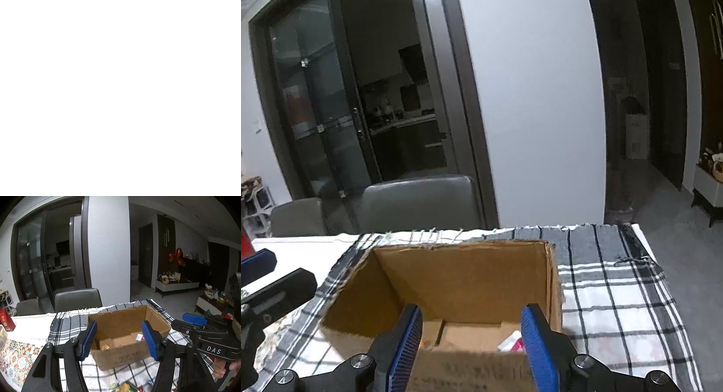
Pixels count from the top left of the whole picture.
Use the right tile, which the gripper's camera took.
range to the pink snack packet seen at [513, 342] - 31 centimeters
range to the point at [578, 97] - 116 centimeters
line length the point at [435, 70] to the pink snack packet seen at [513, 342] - 153 centimeters
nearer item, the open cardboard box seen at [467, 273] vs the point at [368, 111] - the open cardboard box seen at [467, 273]
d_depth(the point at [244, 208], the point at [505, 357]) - 140 centimeters
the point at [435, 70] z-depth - 147 centimeters
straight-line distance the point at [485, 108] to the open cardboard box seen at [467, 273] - 109 centimeters
